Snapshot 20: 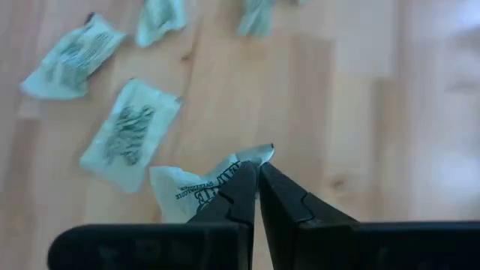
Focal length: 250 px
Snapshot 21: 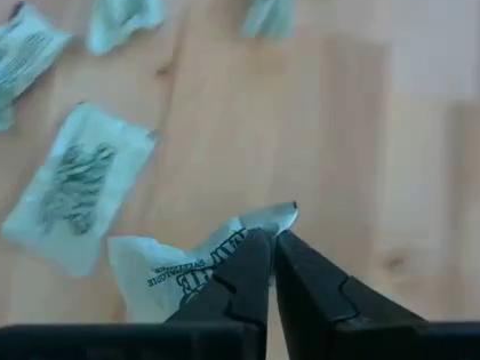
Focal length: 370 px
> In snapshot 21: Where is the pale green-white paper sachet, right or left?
Left.
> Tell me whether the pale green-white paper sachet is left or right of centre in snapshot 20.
Left.
